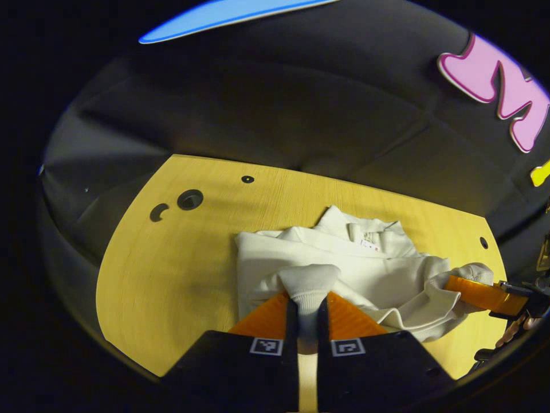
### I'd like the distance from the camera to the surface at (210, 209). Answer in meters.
Looking through the camera, the surface at (210, 209) is about 0.35 m away.

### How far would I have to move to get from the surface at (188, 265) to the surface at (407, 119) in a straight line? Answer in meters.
The real-world distance between the surface at (188, 265) and the surface at (407, 119) is approximately 0.43 m.

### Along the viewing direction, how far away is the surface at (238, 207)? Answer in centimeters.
In camera coordinates, the surface at (238, 207) has a depth of 35 cm.

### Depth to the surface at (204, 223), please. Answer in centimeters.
The surface at (204, 223) lies at roughly 33 cm from the camera.

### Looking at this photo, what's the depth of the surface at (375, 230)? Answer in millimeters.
The depth of the surface at (375, 230) is 322 mm.

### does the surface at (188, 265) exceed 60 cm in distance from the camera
Nope

